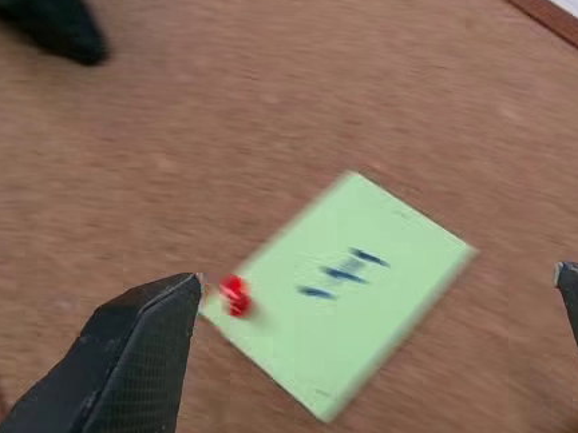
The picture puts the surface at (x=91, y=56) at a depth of 216 mm.
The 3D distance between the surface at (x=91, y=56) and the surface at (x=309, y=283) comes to 131 mm.
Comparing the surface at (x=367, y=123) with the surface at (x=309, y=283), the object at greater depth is the surface at (x=367, y=123).
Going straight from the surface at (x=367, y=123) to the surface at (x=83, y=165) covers 103 mm.
